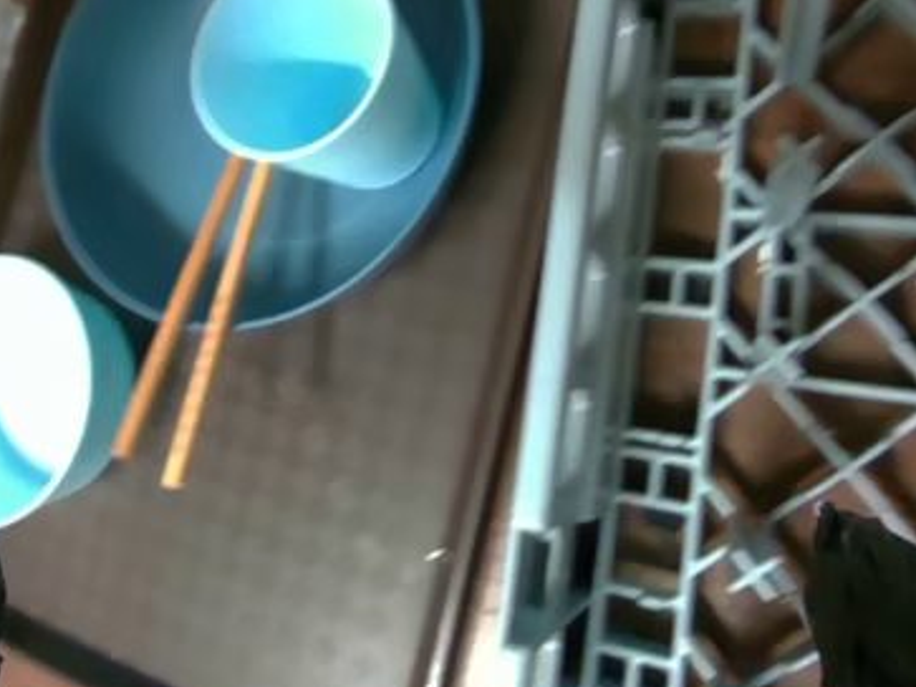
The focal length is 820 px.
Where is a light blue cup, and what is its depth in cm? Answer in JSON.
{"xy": [311, 87], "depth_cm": 33.1}
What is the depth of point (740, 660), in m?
0.270
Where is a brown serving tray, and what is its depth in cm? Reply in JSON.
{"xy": [256, 589], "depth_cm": 34.6}
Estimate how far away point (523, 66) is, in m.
0.336
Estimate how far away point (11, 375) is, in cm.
41.2
